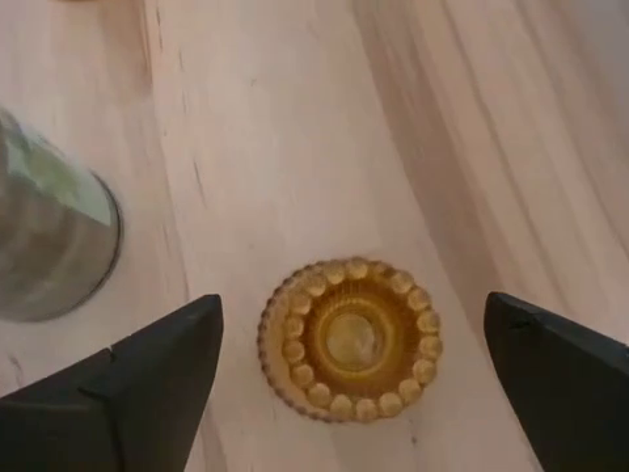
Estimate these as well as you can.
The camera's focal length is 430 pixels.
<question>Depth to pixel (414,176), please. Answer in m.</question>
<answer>0.208</answer>
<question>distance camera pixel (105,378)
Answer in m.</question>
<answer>0.062</answer>
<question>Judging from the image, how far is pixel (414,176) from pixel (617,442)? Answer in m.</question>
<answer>0.155</answer>
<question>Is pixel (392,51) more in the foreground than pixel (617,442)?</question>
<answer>No.</answer>
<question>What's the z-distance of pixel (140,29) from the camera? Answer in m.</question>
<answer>0.225</answer>
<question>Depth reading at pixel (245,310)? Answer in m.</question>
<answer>0.192</answer>
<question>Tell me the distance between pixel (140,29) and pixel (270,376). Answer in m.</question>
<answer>0.190</answer>
